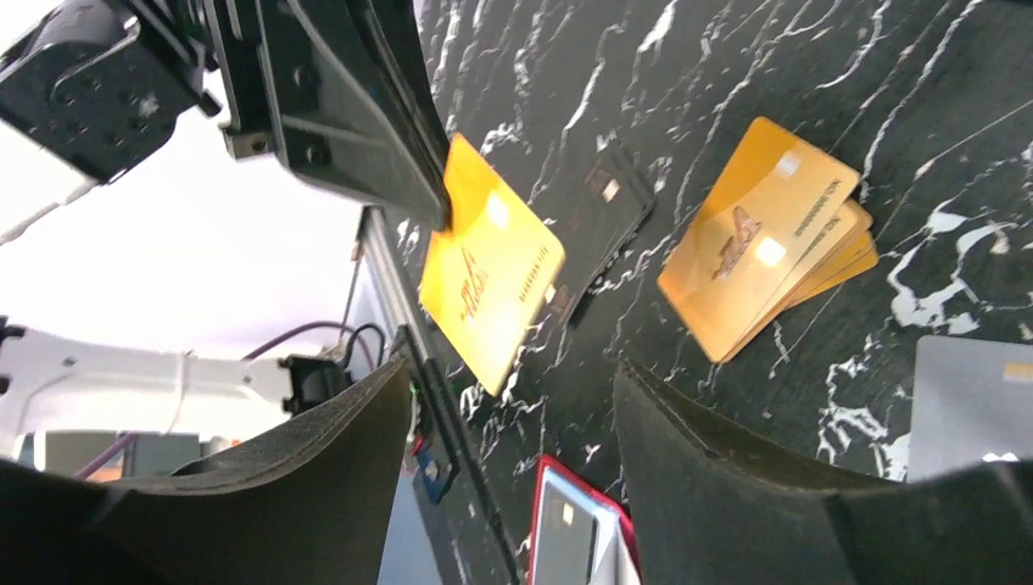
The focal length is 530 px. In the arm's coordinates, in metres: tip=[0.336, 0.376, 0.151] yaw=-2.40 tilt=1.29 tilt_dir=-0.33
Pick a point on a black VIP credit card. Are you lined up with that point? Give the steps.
Black VIP credit card: at (608, 194)
Where the gripper would land if lowered straight down: (786, 363)
Error right in the picture ≈ -0.098 m
Error up in the picture ≈ 0.099 m
Picture right, in the arm's axes = (cos(yaw), sin(yaw)) = (cos(-2.40), sin(-2.40)) = (-0.737, -0.675)
Picture up, in the arm's axes = (-sin(yaw), cos(yaw)) = (0.675, -0.737)
Move = error right × picture right + error up × picture up = -0.098 × (-0.737, -0.675) + 0.099 × (0.675, -0.737) = (0.139, -0.007) m
Goal = tip + move = (0.336, 0.376) + (0.139, -0.007) = (0.475, 0.369) m
Distance to move = √(0.139² + (-0.007)²) = 0.139 m
Lined up (within 0.02 m)? 0.139 ≥ 0.02, so no
